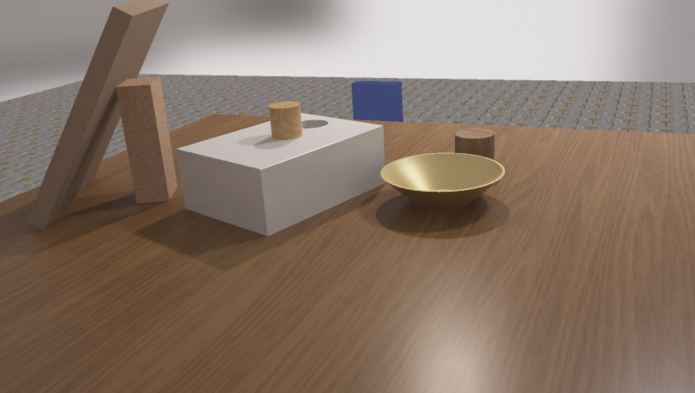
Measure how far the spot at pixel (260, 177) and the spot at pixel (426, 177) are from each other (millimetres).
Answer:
roughly 183 mm
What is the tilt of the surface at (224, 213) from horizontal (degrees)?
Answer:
roughly 90°
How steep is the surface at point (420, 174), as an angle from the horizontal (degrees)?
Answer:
roughly 43°
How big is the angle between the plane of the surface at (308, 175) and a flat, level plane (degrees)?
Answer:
roughly 90°
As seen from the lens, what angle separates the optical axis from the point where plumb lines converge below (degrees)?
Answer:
roughly 70°
